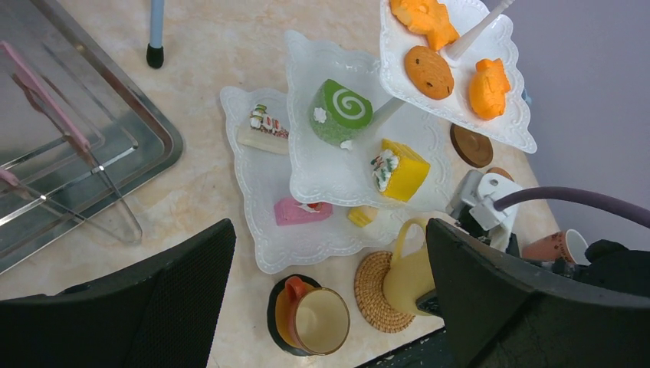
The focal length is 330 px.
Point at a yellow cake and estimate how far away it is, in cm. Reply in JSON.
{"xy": [400, 172], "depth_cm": 31.1}
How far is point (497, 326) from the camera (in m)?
0.088
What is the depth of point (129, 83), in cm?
38.8
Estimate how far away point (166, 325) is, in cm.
8.6
